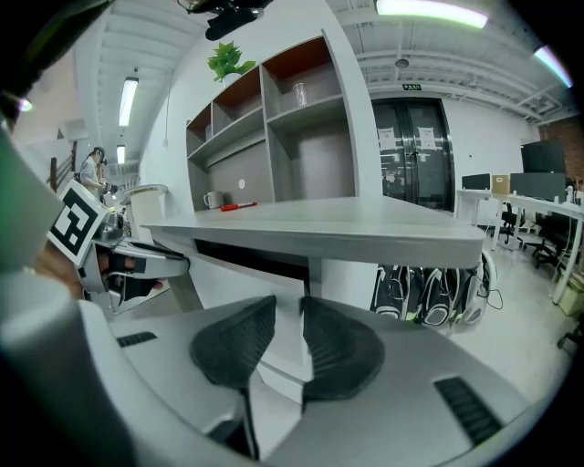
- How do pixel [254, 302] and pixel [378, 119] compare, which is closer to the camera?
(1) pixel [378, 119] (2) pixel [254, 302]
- (2)
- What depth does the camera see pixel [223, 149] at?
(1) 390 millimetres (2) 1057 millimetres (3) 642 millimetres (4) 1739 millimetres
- (3)
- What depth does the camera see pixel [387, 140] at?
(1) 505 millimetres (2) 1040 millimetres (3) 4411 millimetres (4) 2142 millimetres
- (4)
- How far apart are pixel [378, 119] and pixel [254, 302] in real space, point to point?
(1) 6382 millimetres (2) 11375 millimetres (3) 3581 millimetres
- (3)
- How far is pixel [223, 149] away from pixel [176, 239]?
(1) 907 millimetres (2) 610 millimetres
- (2)
